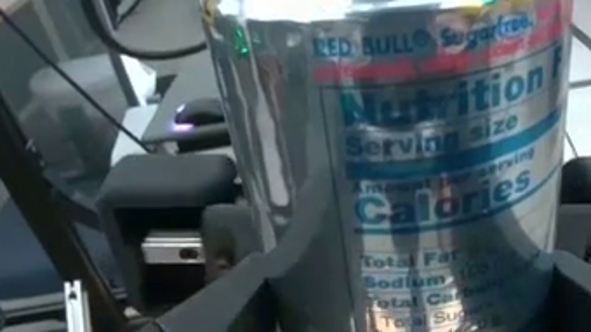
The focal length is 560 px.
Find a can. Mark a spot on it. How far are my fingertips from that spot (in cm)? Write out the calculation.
Where the fingertips would meet: at (416, 271), depth ~ 10.9 cm
Can: at (388, 6), depth ~ 6.3 cm
Ahead = object depth - fingertip depth = 6.3 - 10.9 = -4.6 cm
Right of the fingertips ~ -0.8 cm
Down from the fingertips ~ -3.8 cm
Straight-line distance = sqrt(ahead**2 + right**2 + down**2) = sqrt((-4.6)**2 + (-0.8)**2 + (-3.8)**2) = 6.0 cm
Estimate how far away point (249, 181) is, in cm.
8.5
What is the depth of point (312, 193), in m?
0.076
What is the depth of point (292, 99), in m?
0.071
